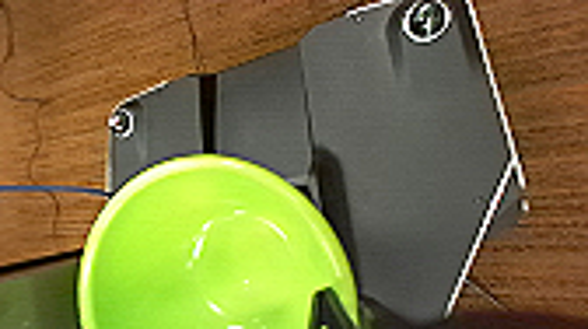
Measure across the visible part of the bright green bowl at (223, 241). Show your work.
Physical size ≈ 11.1 cm
Edges: (89, 241), (337, 241)
Apparent size = 337 - 89 = 248 px
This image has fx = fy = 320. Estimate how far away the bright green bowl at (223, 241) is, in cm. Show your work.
Depth = focal length * physical size / apparent size = 320 * 11.1 / 248 = 14.3 cm
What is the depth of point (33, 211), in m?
1.060
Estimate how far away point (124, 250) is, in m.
0.146
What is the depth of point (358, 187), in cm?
40.2
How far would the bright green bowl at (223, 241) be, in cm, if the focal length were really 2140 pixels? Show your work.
Depth = focal length * physical size / apparent size = 2140 * 11.1 / 248 = 95.8 cm
